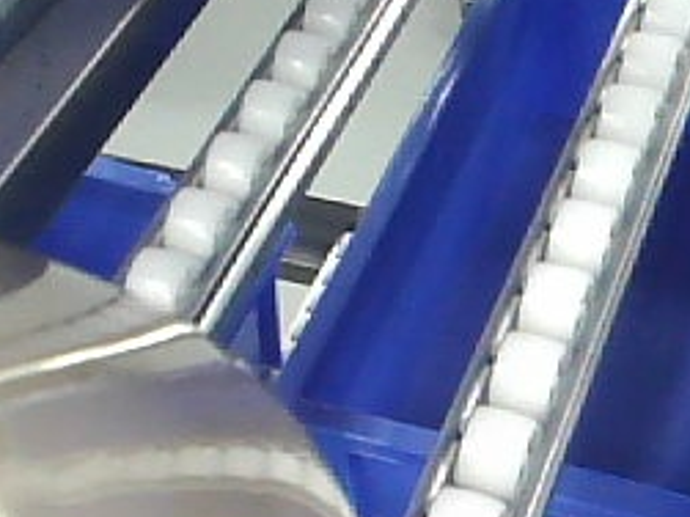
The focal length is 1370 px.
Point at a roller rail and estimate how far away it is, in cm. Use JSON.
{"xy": [199, 268], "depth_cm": 53.0}
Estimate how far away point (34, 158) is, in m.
0.55
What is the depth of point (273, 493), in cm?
10.7
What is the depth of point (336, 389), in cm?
82.2
